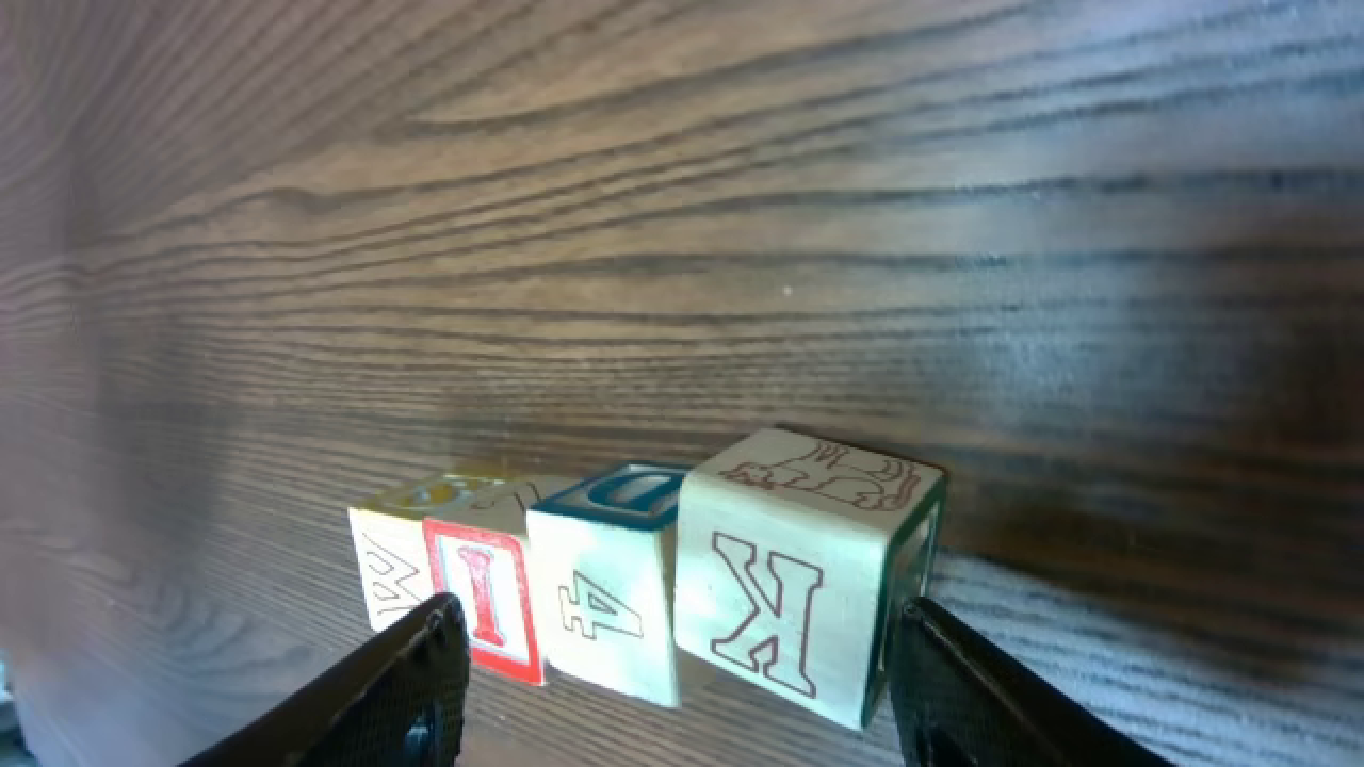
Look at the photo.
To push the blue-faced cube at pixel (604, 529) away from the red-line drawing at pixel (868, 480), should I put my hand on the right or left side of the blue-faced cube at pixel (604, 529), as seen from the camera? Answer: Right.
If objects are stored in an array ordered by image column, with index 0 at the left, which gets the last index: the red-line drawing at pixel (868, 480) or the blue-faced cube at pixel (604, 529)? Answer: The red-line drawing.
